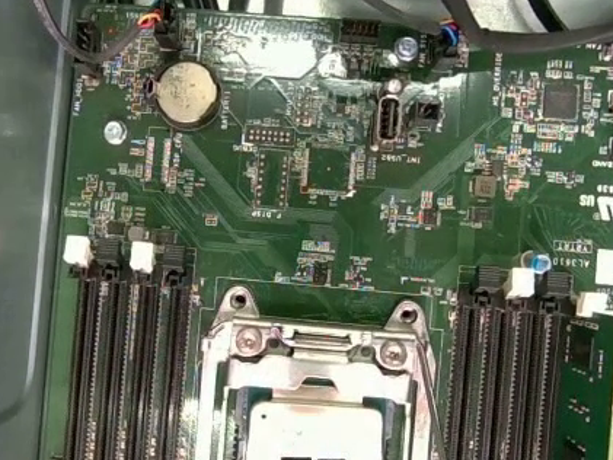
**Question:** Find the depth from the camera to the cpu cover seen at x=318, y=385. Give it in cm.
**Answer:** 18.3 cm

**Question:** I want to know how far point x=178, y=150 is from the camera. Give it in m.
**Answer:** 0.191 m

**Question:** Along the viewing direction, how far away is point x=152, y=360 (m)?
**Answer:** 0.185 m

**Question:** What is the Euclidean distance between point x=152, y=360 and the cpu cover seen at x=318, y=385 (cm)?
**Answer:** 5.5 cm

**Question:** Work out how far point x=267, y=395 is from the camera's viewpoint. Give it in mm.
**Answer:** 183 mm

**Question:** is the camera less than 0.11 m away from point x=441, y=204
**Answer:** Nope

